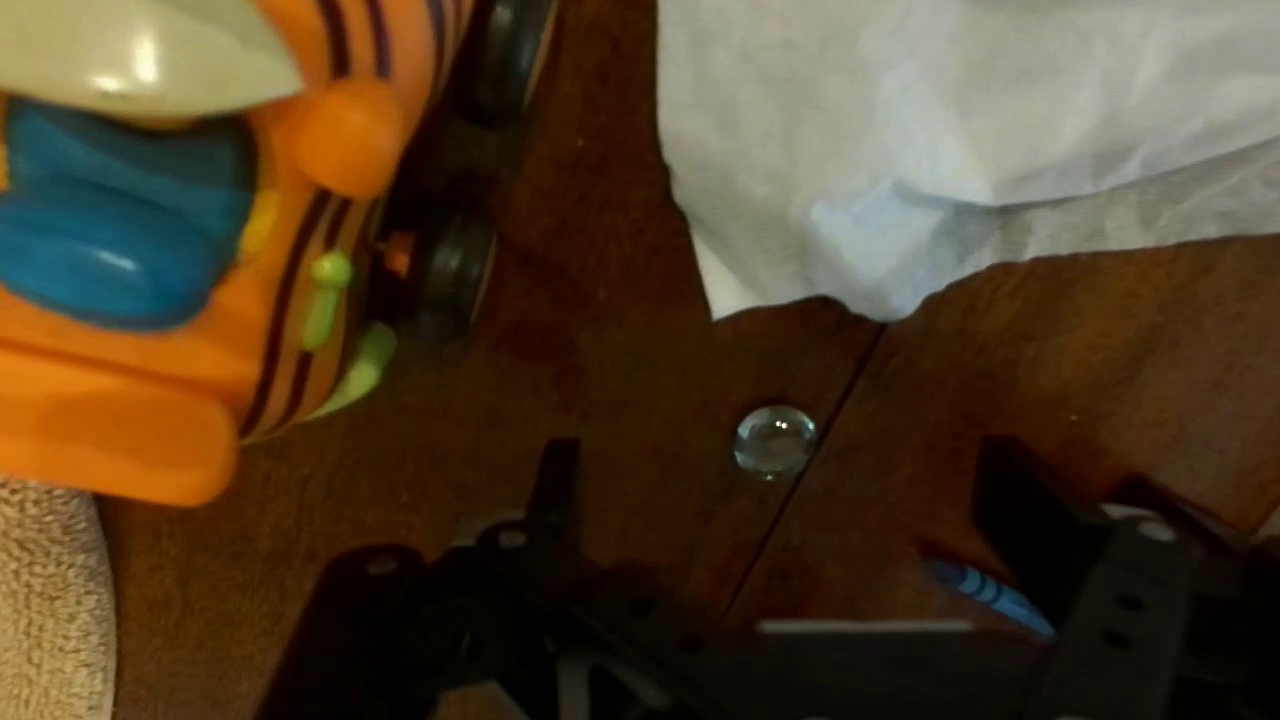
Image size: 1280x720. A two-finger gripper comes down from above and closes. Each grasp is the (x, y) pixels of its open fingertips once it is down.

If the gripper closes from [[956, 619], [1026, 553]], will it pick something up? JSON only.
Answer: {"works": true}

